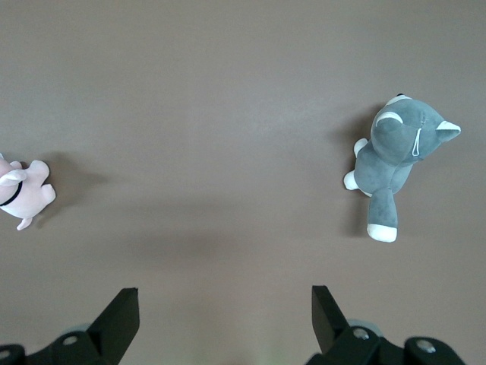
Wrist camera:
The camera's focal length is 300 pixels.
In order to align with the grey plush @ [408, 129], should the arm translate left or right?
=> My answer: right.
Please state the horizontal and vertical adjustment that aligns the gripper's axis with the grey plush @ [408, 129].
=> It's 0.283 m to the right and 0.111 m up in the gripper's frame.
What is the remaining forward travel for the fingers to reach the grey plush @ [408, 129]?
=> 0.327 m along the approach axis.
